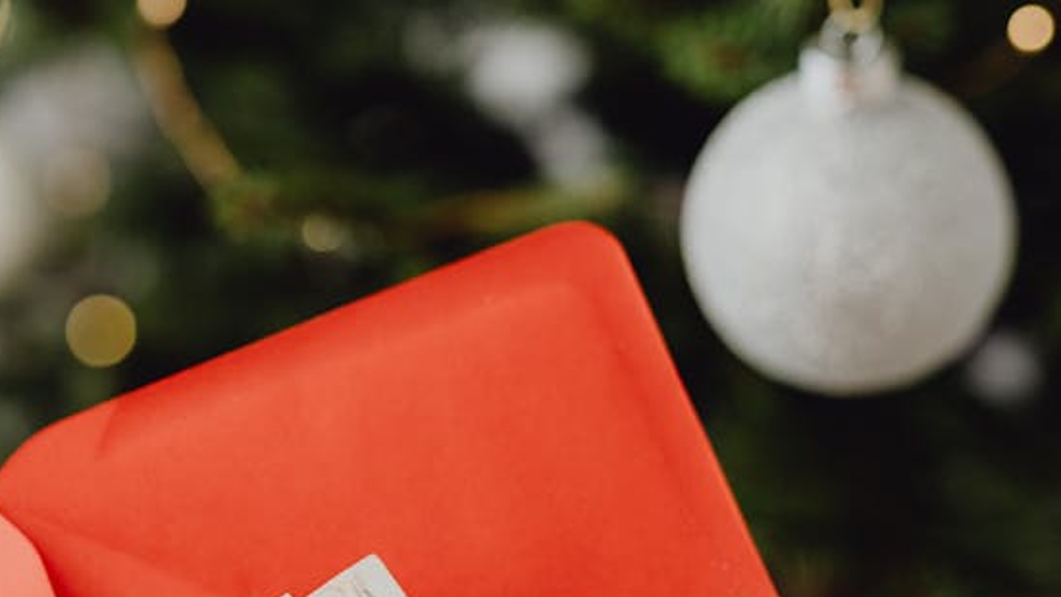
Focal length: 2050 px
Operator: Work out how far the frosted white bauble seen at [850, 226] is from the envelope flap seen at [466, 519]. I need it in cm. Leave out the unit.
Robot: 11.8
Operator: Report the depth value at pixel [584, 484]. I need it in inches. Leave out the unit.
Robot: 17.7
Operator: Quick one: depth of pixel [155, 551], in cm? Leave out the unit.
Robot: 44.5
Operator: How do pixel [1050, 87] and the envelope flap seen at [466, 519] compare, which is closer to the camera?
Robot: envelope flap seen at [466, 519]
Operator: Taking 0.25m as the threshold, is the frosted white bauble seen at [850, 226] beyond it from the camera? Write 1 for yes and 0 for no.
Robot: 1
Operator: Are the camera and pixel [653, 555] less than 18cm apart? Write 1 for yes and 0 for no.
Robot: 0
